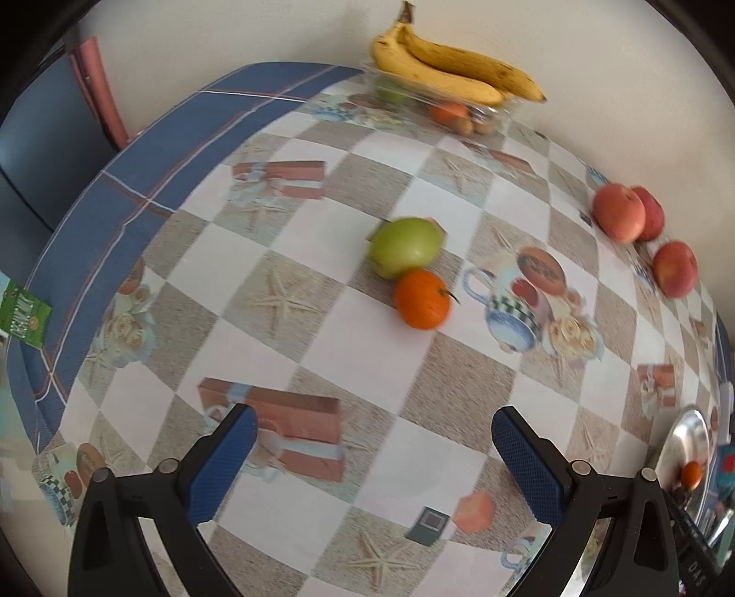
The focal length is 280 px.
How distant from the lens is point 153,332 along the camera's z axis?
16.0 centimetres

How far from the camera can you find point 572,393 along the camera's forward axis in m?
0.17

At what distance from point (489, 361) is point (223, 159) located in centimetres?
30.2

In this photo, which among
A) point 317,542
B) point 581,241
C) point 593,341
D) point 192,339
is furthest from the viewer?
point 581,241

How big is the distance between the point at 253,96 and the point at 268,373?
382mm

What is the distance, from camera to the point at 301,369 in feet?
0.53

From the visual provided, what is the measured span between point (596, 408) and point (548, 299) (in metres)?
0.10

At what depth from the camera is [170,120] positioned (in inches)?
10.18

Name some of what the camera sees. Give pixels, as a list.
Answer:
- plain white wall (238, 31)
- green packet (25, 314)

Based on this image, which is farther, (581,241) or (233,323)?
(581,241)

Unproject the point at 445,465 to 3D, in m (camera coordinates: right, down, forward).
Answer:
(0.043, 0.085, 0.149)

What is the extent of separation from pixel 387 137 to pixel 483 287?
0.596ft

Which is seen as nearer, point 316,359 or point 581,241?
point 316,359

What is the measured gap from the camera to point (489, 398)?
165mm

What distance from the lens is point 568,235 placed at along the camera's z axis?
0.706ft

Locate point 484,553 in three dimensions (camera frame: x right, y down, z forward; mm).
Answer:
(73, 149, 127)

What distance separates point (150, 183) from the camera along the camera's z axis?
8.30 inches

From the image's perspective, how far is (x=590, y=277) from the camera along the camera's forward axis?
20.2 cm
